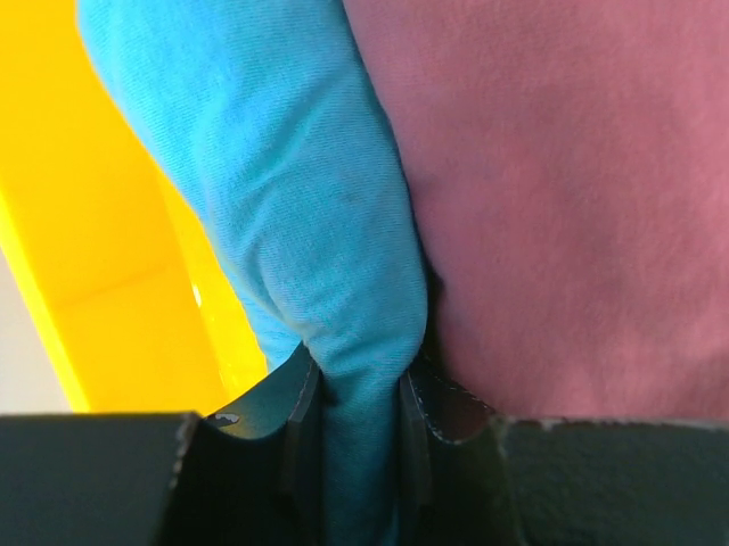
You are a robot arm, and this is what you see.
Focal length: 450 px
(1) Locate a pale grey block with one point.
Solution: no pale grey block in view
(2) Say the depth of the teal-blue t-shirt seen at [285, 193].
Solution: 3.9 inches
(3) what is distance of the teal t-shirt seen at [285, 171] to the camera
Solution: 3.8 inches
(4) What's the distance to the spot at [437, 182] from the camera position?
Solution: 4.0 inches
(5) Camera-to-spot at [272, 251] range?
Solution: 4.0 inches
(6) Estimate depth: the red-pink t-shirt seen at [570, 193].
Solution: 3.6 inches
